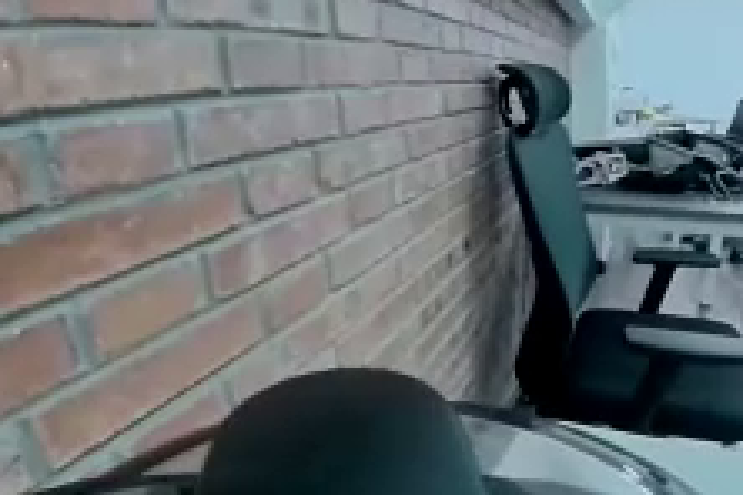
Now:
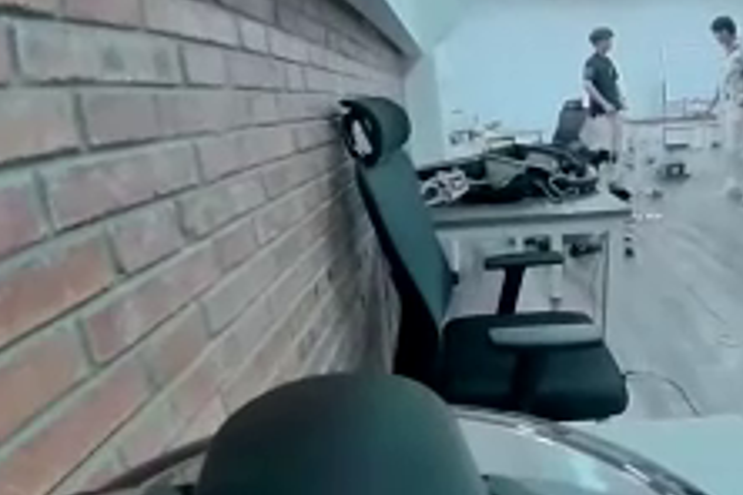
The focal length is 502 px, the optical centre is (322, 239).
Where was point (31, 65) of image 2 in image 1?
[178, 7]
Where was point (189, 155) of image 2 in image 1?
[331, 106]
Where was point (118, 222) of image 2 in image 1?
[253, 165]
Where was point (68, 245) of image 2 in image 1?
[201, 182]
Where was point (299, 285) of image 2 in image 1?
[432, 251]
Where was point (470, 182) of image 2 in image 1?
[629, 166]
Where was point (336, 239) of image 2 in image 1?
[478, 208]
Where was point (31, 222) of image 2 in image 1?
[167, 156]
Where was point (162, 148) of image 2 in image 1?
[304, 97]
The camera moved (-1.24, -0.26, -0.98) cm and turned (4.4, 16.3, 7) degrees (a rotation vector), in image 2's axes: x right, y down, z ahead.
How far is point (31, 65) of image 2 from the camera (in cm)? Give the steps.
In image 1: (178, 7)
Lens distortion: too large to triangulate
Estimated depth ≈ 34.3 cm
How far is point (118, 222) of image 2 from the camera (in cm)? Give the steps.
In image 1: (253, 165)
Lens distortion: too large to triangulate
Estimated depth ≈ 43.4 cm
